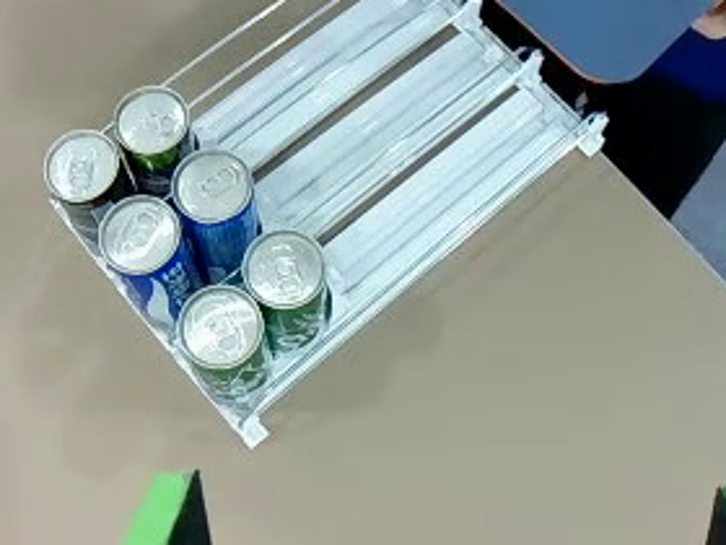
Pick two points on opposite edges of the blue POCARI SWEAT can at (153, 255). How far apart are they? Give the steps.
Physical span ~ 4.4 cm
Edges: (123, 277), (180, 237)
Span in the image = sqrt((180 - 123)**2 + (277 - 237)**2) = 70 px
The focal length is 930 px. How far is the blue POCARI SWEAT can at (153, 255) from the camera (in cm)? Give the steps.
Depth = focal length * physical span / span in the image = 930 * 4.4 / 70 = 58.5 cm
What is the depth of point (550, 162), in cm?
75.8
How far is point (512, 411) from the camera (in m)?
0.69
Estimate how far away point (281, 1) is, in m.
0.79
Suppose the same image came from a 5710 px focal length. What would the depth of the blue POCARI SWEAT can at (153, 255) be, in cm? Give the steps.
Depth = focal length * physical span / span in the image = 5710 * 4.4 / 70 = 358.9 cm
